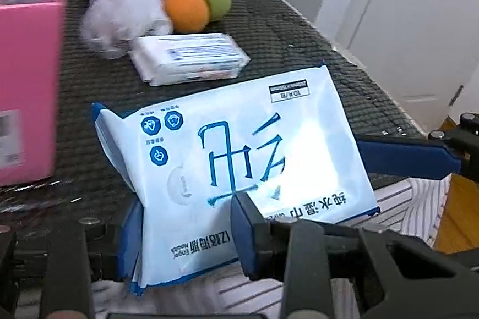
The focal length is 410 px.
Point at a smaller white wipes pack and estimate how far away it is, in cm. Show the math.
Pixel: (190, 56)
Edge pixels: (132, 62), (247, 56)
Apparent size = √((247 − 132)² + (62 − 56)²) = 115 px
Actual size ≈ 9.7 cm
Distance = focal length × actual size ÷ apparent size = 410 × 9.7 ÷ 115 = 34.6 cm
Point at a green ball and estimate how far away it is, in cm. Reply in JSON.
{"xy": [214, 1], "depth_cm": 39.3}
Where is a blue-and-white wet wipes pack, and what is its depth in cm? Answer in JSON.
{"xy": [234, 152], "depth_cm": 16.9}
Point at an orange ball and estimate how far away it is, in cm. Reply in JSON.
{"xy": [186, 11], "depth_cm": 37.2}
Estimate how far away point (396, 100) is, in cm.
126.3
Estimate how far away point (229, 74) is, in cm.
34.5
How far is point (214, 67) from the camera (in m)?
0.33
